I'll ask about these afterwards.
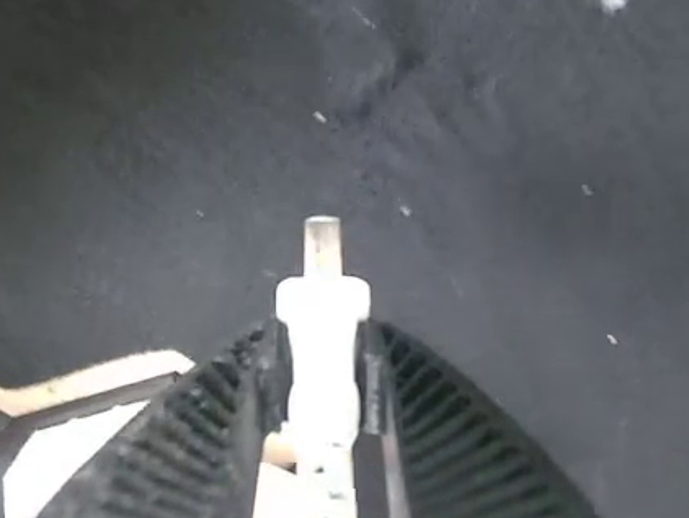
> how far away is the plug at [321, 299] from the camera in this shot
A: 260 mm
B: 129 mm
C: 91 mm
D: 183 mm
B: 129 mm
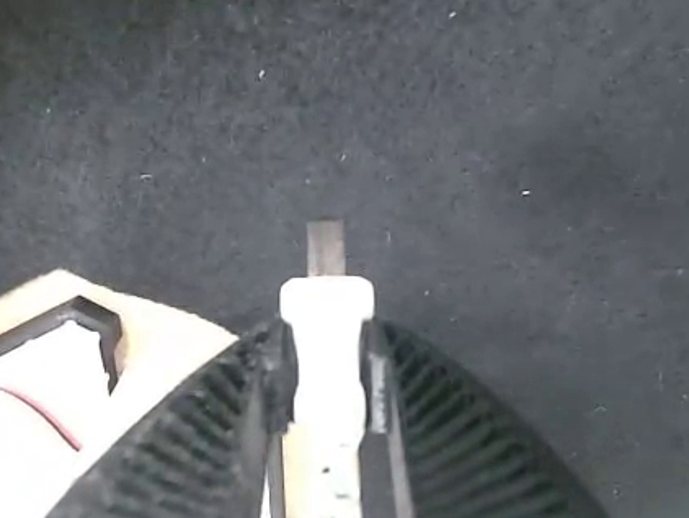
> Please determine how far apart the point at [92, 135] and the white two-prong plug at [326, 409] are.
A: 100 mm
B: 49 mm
A: 100 mm
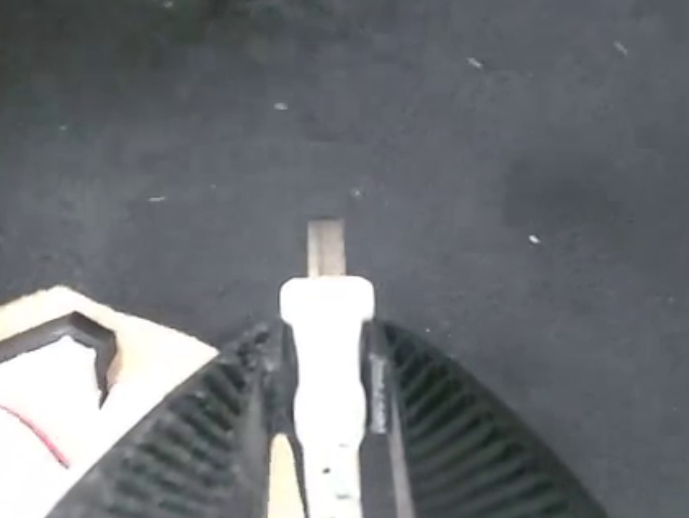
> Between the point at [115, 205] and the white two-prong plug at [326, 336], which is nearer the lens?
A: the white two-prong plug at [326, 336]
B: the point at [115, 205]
A: the white two-prong plug at [326, 336]
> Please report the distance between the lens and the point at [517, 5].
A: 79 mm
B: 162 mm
B: 162 mm
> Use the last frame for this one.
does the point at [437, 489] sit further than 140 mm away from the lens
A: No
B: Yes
A: No
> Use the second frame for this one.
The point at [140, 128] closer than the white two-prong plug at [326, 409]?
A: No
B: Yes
A: No
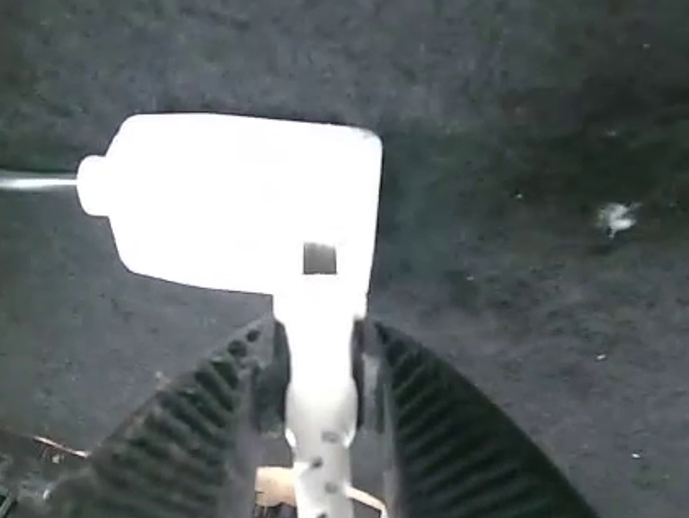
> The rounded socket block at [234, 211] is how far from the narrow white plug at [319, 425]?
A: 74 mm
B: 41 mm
B: 41 mm
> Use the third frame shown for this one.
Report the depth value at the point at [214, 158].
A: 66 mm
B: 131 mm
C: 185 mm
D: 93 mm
C: 185 mm
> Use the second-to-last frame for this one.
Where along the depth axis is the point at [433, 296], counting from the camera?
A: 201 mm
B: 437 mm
A: 201 mm
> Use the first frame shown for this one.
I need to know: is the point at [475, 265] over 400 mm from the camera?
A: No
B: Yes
A: No
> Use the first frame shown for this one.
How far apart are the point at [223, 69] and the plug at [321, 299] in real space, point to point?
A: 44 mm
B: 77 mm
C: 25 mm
B: 77 mm
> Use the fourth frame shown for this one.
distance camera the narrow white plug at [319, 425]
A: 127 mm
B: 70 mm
A: 127 mm
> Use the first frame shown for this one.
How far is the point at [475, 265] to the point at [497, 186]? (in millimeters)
24 mm
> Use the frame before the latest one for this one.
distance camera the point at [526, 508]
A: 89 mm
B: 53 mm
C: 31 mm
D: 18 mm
A: 89 mm
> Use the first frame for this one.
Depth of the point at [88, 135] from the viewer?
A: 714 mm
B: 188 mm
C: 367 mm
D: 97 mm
B: 188 mm
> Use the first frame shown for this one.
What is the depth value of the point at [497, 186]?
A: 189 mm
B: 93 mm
A: 189 mm
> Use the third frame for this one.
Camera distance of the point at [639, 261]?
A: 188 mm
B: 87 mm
A: 188 mm
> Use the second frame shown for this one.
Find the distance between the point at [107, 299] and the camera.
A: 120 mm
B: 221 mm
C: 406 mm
B: 221 mm
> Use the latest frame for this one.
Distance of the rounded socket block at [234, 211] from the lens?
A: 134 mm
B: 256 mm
A: 134 mm
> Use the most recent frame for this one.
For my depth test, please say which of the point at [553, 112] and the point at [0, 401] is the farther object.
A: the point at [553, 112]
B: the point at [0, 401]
B: the point at [0, 401]
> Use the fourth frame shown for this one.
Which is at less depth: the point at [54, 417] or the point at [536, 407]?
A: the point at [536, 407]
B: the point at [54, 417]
A: the point at [536, 407]
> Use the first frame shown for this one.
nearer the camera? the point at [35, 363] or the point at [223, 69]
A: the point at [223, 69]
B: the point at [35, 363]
A: the point at [223, 69]
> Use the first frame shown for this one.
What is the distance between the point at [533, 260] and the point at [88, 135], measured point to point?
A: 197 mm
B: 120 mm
B: 120 mm
